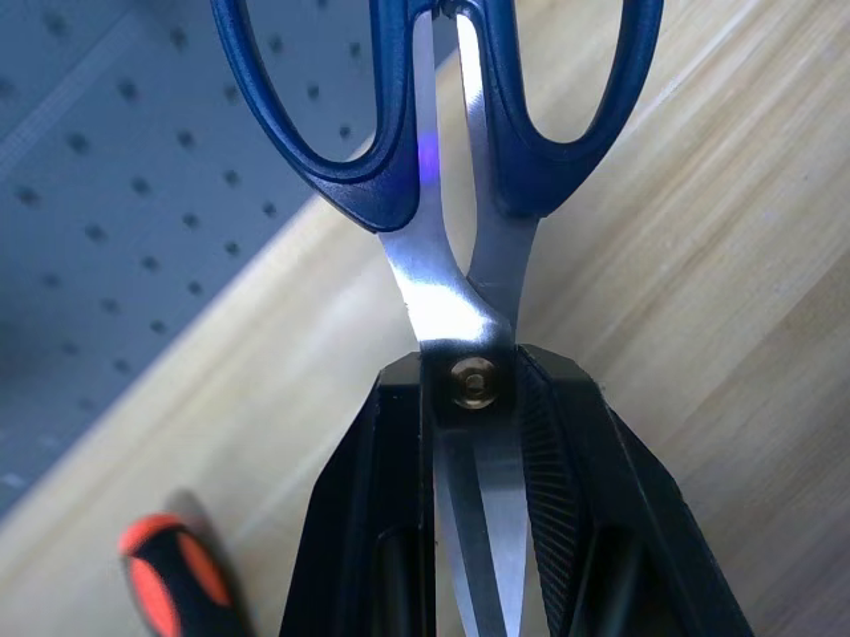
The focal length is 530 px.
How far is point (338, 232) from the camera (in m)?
0.22
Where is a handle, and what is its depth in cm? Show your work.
Pixel: (183, 596)
Edges: (137, 606), (218, 565)
Size in pixels = √((218 - 137)² + (606 - 565)²) = 91 px
Real size ≈ 3.1 cm
Distance = focal length × real size / size in pixels = 530 × 3.1 / 91 = 18.1 cm
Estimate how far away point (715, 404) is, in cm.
13.7
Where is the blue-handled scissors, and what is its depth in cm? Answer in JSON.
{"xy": [476, 401], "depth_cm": 9.6}
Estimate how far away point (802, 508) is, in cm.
12.1
